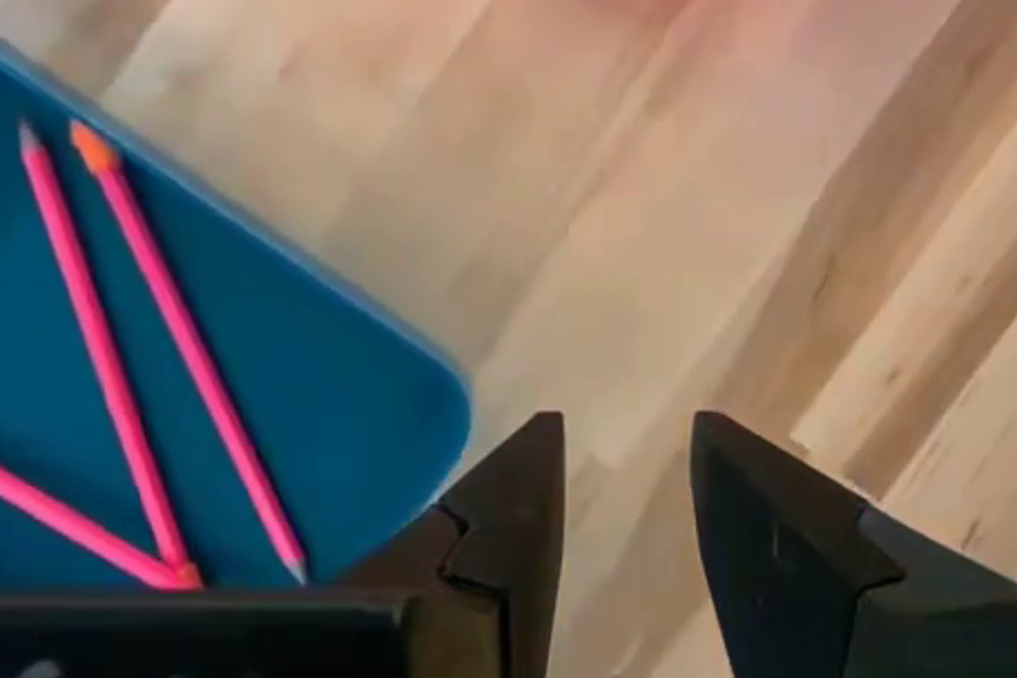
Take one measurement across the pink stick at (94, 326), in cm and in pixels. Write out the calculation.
Physical span ≈ 16.1 cm
Endpoints: (24, 125), (178, 567)
Span in the image = sqrt((178 - 24)^2 + (567 - 125)^2) = 468 px
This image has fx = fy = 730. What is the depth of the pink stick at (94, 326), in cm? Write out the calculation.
Distance = focal length * physical span / span in the image = 730 * 16.1 / 468 = 25.1 cm
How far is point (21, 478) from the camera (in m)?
0.25
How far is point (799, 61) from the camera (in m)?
0.26
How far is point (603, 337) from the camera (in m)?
0.26
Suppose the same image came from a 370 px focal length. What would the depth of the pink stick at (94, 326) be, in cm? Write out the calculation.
Distance = focal length * physical span / span in the image = 370 * 16.1 / 468 = 12.7 cm
